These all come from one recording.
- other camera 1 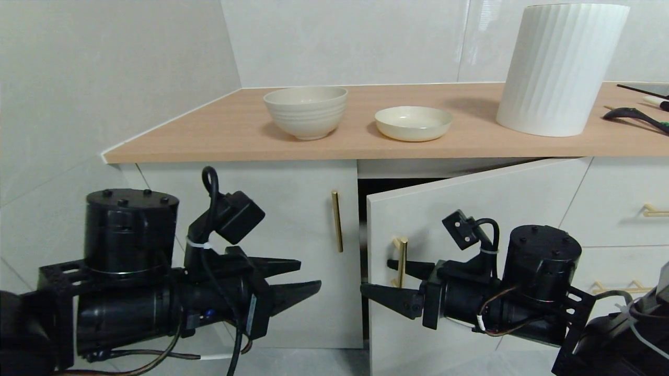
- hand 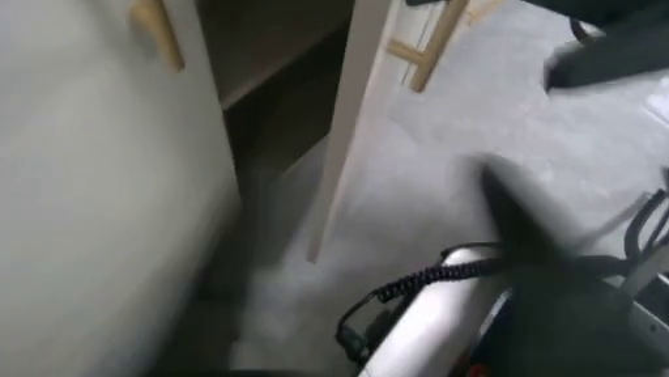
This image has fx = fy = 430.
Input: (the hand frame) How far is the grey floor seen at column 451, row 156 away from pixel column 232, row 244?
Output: 49.1 centimeters.
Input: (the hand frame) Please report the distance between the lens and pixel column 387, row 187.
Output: 87.3 centimeters.
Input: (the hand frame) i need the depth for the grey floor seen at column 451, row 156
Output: 91.8 centimeters.
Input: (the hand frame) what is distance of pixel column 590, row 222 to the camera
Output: 86.0 centimeters.
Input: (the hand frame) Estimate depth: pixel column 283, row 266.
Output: 77.6 centimeters.
